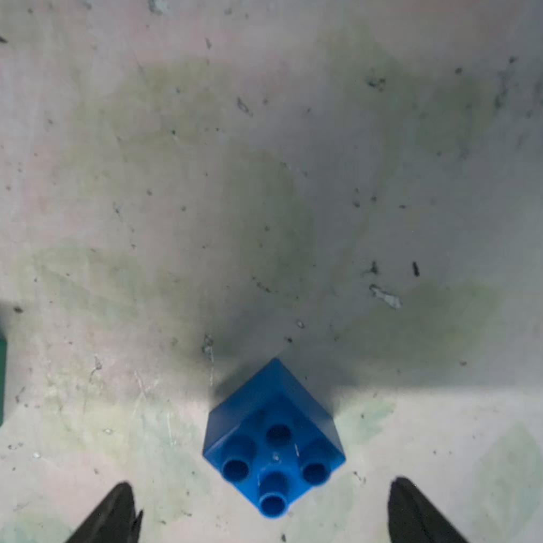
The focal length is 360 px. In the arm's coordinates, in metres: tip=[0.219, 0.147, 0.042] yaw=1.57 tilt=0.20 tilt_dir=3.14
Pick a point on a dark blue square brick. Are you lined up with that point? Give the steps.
Dark blue square brick: at (274, 446)
Where the gripper would land: (256, 459)
Error right in the image ≈ 0.005 m
Error up in the image ≈ 0.004 m
Image right, in the arm's axes = (cos(yaw), sin(yaw)) = (cos(1.57), sin(1.57)) = (0.001, 1.000)
Image up, in the arm's axes = (-sin(yaw), cos(yaw)) = (-1.000, 0.001)
Move = error right · image right + error up · image up = 0.005 · (0.001, 1.000) + 0.004 · (-1.000, 0.001) = (-0.004, 0.005) m
New position = tip + move = (0.219, 0.147) + (-0.004, 0.005) = (0.215, 0.152) m
Distance to move = √((-0.004)² + 0.005²) = 0.006 m
Lined up (within 0.02 m)? 0.006 < 0.02, so yes
